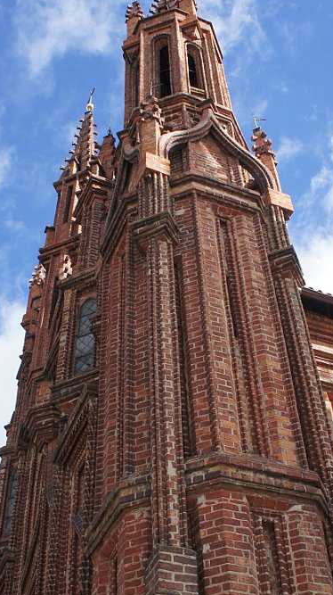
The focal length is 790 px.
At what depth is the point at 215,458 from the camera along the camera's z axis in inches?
337

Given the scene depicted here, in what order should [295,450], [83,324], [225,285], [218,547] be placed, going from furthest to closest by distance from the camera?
1. [83,324]
2. [225,285]
3. [295,450]
4. [218,547]

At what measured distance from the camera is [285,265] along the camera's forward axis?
1209 cm

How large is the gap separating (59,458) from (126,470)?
17.9 feet

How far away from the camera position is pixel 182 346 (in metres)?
10.3

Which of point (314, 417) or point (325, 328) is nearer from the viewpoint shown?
point (314, 417)

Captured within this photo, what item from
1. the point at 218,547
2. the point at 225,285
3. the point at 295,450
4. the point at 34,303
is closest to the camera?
the point at 218,547

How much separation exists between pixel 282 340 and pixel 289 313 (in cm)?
67

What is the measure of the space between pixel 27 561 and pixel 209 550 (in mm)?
8398

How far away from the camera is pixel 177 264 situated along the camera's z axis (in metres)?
11.4

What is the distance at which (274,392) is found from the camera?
9.95 meters

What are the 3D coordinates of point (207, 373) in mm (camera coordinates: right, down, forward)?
(507, 927, 9679)

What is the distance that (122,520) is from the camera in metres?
8.48

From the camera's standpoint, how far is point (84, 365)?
1596 cm

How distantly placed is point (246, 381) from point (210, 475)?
1.94 meters

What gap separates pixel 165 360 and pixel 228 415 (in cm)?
104

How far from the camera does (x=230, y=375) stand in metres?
9.83

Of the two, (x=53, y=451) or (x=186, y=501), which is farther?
(x=53, y=451)

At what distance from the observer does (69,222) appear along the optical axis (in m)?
25.7

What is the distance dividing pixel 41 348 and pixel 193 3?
1029 centimetres

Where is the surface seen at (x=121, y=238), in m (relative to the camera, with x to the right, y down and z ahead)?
(-0.74, -0.96, 13.17)

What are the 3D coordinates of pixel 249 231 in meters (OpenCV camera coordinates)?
(1.30, -1.03, 12.50)

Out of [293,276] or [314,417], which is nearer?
[314,417]
